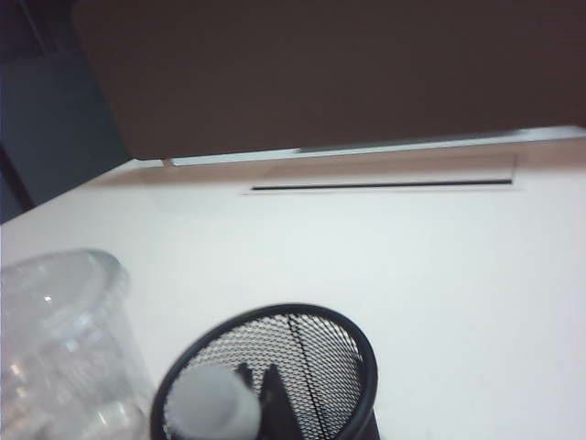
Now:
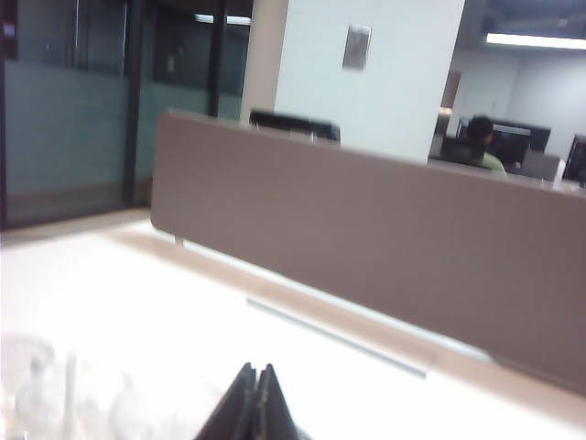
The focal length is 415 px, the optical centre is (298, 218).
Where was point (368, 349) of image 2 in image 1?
[420, 181]
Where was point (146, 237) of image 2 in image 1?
[130, 172]
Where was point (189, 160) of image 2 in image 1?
[128, 56]
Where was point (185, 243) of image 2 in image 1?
[174, 161]
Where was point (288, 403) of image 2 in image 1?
[322, 273]
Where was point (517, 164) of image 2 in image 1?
out of view
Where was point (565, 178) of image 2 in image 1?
out of view
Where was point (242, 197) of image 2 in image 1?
[203, 71]
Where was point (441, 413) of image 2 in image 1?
[553, 213]
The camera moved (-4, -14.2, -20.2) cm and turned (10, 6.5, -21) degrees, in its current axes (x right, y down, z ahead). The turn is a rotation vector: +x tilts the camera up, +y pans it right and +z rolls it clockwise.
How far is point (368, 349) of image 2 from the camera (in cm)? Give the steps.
Match in image 1: (420, 181)
Lens distortion: small
Without the rotation = (420, 181) rotated by (-10, -6.5, 21) degrees = (364, 289)
Shift in y = 289 - 349 = -60 px
Pixels from centre = 289 - 218 = 71 px
Depth = (focal length * move down - pixels from centre * move ahead) / shift = (415 * (-14.2) - 71 * (-20.2)) / (-60) = (-5893 - (-1434.2)) / (-60) = -4458.8 / (-60) = 74.3 cm
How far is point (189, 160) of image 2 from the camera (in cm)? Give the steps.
Match in image 1: (128, 56)
Lens distortion: small
Without the rotation = (128, 56) rotated by (-10, -6.5, 21) degrees = (141, 72)
Shift in y = 72 - 160 = -88 px
Pixels from centre = 72 - 218 = -146 px
Depth = (focal length * move down - pixels from centre * move ahead) / shift = (415 * (-14.2) - (-146) * (-20.2)) / (-88) = (-5893 - 2949.2) / (-88) = -8842.2 / (-88) = 100.5 cm
